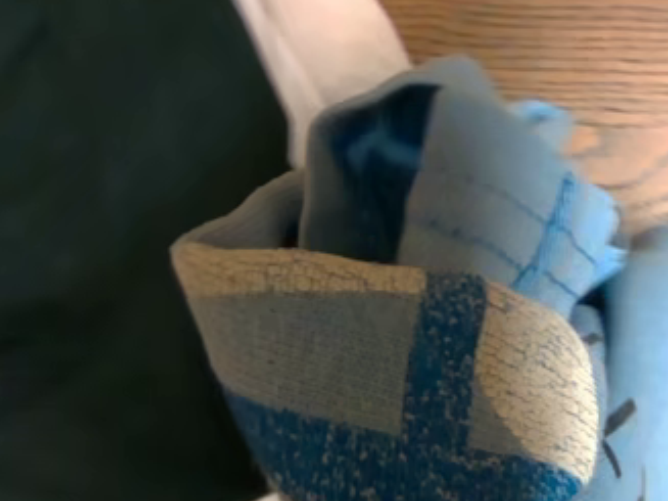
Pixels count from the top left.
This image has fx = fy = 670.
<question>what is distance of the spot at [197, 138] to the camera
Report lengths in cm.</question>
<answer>21.3 centimetres</answer>
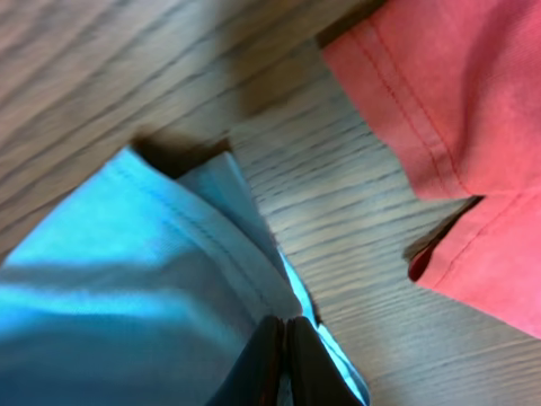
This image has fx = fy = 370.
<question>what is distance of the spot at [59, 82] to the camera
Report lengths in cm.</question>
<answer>13.1 centimetres</answer>
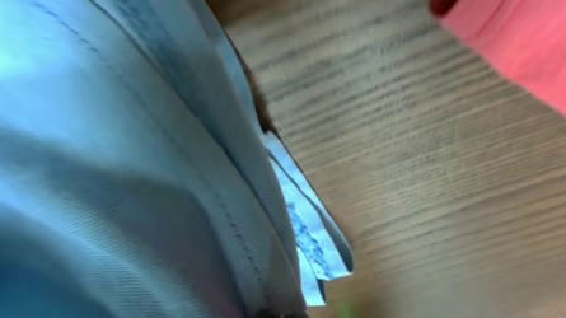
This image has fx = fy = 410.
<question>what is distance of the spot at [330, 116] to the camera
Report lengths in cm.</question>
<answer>14.1 centimetres</answer>
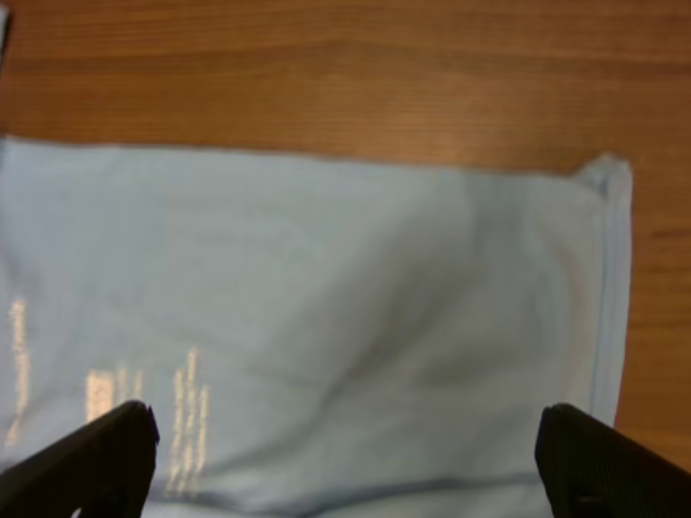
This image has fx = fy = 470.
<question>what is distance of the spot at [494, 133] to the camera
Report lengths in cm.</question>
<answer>26.6 centimetres</answer>
